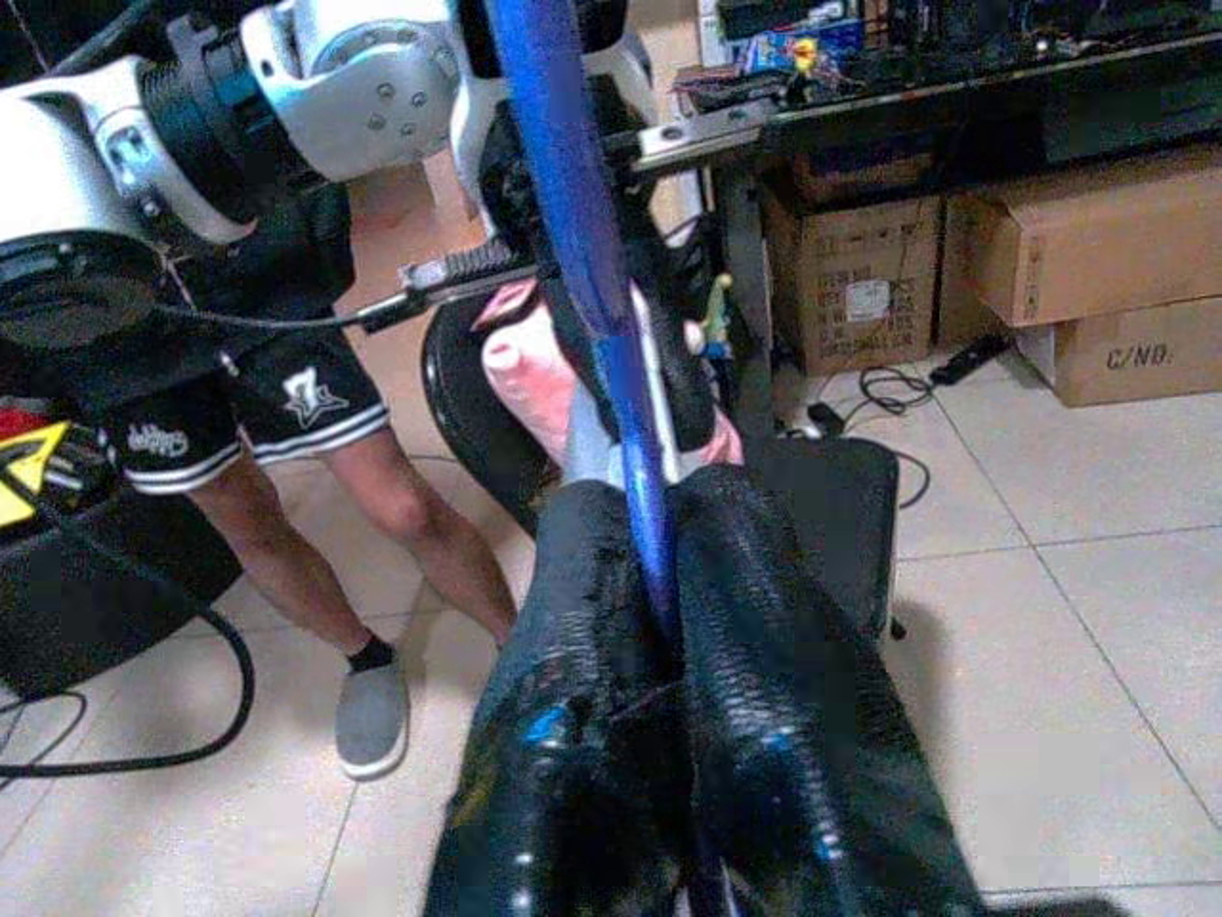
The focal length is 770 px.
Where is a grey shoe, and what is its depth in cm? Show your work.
Position in the image: (373, 709)
Edges: (373, 669), (373, 778)
Span in pixels = 778 - 669 = 109 px
True span: about 16.9 cm
Distance = focal length * true span / span in pixels = 770 * 16.9 / 109 = 119.4 cm
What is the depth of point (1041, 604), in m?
1.106
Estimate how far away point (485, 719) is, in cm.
6.4
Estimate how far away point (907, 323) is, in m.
1.712
